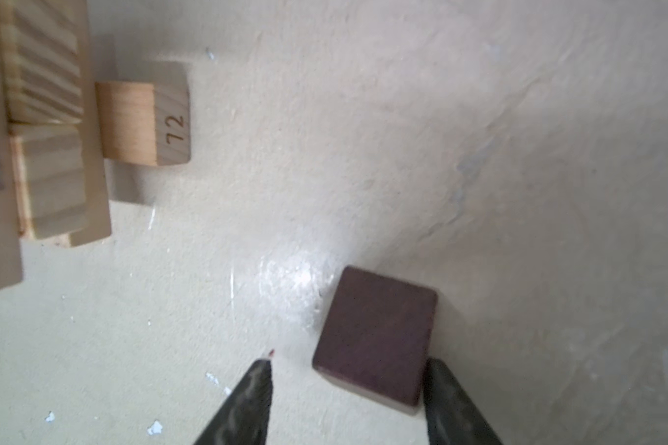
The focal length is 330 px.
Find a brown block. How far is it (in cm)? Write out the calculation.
Position in the image: (371, 352)
Opposite edges: (324, 323), (427, 352)
Size in pixels = sqrt((427 - 324)^2 + (352 - 323)^2) = 107 px
Physical size ≈ 3.0 cm
Distance = focal length * physical size / size in pixels = 330 * 3.0 / 107 = 9.3 cm
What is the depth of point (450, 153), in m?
0.090
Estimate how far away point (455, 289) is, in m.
0.095
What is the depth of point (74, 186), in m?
0.096
